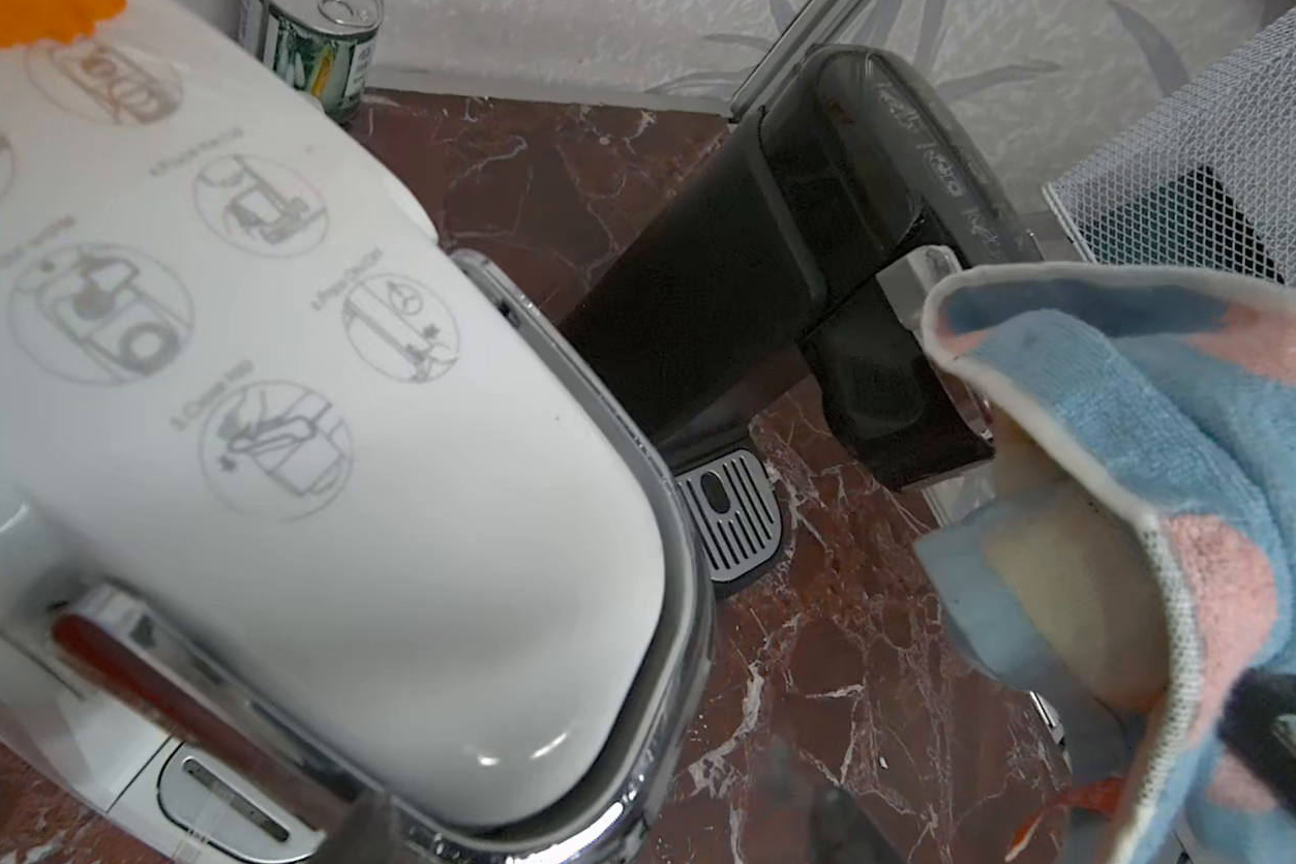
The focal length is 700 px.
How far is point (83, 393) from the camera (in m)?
0.100
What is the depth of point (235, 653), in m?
0.101
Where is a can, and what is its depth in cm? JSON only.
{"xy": [308, 27], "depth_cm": 38.4}
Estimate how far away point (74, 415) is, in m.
0.098
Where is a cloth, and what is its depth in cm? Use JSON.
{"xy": [1266, 493], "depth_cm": 14.9}
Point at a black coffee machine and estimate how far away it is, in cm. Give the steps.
Position in the image: (777, 276)
Edges: (718, 155), (918, 482)
Size in the image = sqrt((918 - 718)^2 + (482 - 155)^2) = 383 px
Actual size: about 17.3 cm
Depth = focal length * actual size / size in the image = 700 * 17.3 / 383 = 31.6 cm
